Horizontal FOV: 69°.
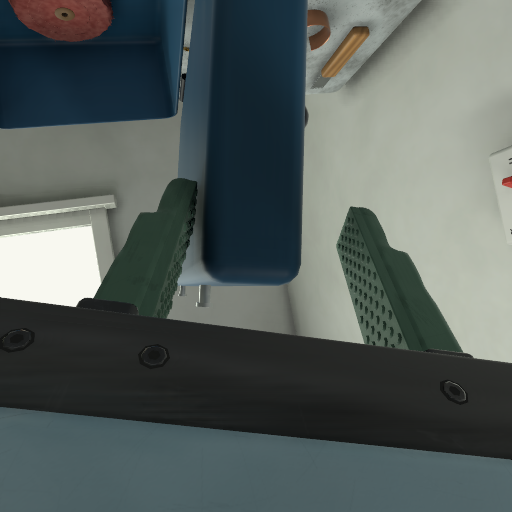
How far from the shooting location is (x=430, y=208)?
0.61m

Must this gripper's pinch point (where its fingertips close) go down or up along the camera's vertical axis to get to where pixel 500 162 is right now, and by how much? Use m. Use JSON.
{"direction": "up", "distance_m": 0.090}

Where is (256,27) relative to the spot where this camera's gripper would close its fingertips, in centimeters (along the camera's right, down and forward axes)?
(-0.6, -6.3, -2.1)

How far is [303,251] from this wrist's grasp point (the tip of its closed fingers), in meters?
1.01

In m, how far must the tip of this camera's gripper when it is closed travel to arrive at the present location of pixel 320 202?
0.86

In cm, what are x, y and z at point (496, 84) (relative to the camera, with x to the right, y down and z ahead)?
(29.9, -21.3, 46.5)

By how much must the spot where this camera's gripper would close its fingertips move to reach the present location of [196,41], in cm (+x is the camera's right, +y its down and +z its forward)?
(-4.2, -11.5, 7.8)

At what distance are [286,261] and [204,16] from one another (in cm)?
12.8

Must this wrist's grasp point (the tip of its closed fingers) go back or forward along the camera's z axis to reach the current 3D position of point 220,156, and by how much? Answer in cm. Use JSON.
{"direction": "back", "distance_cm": 2.7}

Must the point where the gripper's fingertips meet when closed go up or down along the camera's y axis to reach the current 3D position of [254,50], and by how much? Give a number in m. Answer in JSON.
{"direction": "up", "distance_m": 0.054}

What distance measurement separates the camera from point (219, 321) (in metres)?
1.29

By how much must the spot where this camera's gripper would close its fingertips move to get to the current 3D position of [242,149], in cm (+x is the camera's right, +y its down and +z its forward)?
(-1.0, -1.9, -2.6)

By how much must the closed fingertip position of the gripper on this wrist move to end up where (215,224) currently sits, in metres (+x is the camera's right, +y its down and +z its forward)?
(-0.019, 0.006, -0.029)

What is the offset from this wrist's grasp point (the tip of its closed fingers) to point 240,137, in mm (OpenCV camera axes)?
(-11, -23, -26)

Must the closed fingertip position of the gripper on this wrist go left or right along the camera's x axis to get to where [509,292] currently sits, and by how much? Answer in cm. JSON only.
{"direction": "right", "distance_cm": 32.9}

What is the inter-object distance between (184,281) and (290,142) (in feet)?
0.50

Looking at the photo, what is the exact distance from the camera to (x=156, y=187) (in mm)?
1271

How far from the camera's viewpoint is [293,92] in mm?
132

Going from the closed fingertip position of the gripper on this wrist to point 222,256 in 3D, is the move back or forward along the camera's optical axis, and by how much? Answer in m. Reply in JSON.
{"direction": "back", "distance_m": 0.030}

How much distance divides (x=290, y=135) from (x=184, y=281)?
0.15 meters
